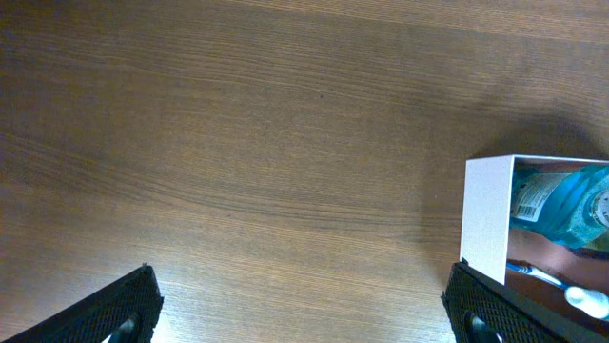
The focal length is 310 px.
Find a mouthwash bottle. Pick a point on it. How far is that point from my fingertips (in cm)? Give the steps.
Where the fingertips would meet: at (302, 282), depth ≈ 9.5 cm
Mouthwash bottle: at (559, 210), depth ≈ 26.9 cm
Ahead = object depth - fingertip depth = 26.9 - 9.5 = 17.4 cm
Right of the fingertips ≈ 22.4 cm
Down from the fingertips ≈ -0.1 cm
Total distance = √(ahead² + right² + down²) = √(17.4² + 22.4² + (-0.1)²) = 28.4 cm
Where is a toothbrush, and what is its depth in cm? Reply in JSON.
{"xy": [529, 271], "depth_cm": 37.6}
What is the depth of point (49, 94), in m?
0.413
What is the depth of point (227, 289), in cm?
39.7
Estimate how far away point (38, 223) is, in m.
0.411
